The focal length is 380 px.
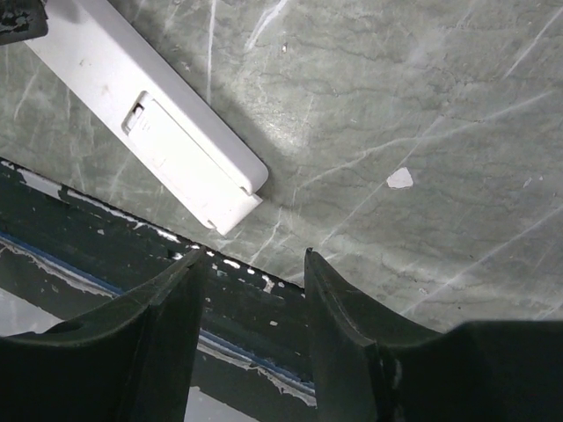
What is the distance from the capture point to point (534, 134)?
13.3 cm

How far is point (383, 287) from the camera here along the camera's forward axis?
0.590 ft

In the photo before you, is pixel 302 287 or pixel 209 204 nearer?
pixel 209 204

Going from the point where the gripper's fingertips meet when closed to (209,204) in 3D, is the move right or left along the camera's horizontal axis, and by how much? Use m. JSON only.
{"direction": "left", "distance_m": 0.021}

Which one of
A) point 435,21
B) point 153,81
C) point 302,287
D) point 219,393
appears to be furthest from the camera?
point 219,393

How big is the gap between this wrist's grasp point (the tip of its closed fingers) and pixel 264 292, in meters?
0.06

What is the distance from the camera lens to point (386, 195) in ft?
0.53

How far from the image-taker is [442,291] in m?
0.17

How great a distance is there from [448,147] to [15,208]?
0.26m

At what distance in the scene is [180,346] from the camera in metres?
0.10

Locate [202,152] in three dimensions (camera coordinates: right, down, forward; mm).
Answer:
(-32, -24, 155)

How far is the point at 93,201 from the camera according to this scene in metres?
0.22

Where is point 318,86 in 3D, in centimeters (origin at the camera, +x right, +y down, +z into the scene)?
(1.4, -4.9, 15.0)

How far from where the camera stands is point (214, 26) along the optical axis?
15.3 cm

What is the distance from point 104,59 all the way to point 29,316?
244 mm

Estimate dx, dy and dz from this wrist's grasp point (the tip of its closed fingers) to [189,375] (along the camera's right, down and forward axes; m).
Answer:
(-0.018, 0.033, -0.032)

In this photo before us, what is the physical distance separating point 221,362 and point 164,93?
0.17 metres

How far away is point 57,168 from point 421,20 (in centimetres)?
20.5

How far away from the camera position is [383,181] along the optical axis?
0.517ft

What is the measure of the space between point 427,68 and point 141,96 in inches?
4.34

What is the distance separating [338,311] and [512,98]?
10.0cm

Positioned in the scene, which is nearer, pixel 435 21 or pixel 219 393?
pixel 435 21

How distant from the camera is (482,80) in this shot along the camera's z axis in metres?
0.13

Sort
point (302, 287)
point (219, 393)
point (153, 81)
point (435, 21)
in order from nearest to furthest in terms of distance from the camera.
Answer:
point (435, 21) → point (153, 81) → point (302, 287) → point (219, 393)

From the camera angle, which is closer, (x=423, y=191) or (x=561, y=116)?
(x=561, y=116)

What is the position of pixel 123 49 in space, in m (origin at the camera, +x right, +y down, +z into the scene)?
(-0.063, -0.064, 0.149)

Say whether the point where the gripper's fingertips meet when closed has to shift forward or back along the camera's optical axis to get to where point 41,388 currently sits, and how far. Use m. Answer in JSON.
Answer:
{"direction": "back", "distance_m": 0.102}
